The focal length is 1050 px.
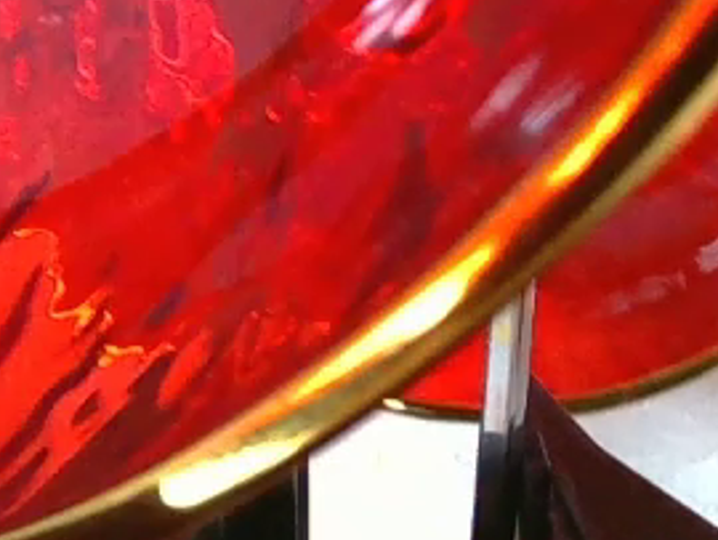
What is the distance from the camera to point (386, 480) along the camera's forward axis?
0.211 meters

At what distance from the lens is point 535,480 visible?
0.102 meters

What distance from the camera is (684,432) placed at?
0.607ft

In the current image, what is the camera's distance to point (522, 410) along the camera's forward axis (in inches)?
4.78
